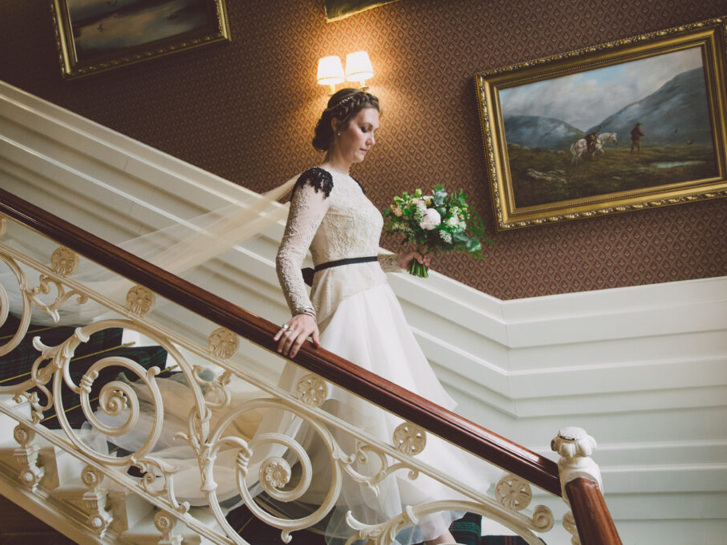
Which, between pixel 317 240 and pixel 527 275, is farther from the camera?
pixel 527 275

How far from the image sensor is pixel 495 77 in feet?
10.5

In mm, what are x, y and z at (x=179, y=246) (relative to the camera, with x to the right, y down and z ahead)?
(-872, -121, 2575)

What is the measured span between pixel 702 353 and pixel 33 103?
4.69m

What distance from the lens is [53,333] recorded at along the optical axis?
2.65 metres

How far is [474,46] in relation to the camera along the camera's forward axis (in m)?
3.26

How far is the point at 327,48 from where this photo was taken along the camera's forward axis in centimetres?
348

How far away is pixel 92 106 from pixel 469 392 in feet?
10.9

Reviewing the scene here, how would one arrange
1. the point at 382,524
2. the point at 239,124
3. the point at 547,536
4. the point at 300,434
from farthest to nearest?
1. the point at 239,124
2. the point at 547,536
3. the point at 300,434
4. the point at 382,524

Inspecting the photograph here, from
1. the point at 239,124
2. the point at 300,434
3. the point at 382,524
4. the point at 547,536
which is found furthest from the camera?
the point at 239,124

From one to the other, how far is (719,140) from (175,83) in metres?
3.37

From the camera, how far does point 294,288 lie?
1788mm

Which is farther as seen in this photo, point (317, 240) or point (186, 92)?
point (186, 92)

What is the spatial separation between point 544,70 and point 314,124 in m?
1.42

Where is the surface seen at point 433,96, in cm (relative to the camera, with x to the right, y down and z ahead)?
(43, -107, 334)

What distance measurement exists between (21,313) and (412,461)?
215cm

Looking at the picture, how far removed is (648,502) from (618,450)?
321 millimetres

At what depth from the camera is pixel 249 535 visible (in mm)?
1998

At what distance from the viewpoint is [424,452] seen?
199 cm

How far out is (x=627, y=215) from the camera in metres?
3.12

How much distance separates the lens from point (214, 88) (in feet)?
12.3

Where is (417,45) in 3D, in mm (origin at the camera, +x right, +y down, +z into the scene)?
(329, -1382, 3337)

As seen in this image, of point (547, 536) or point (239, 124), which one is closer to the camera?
point (547, 536)
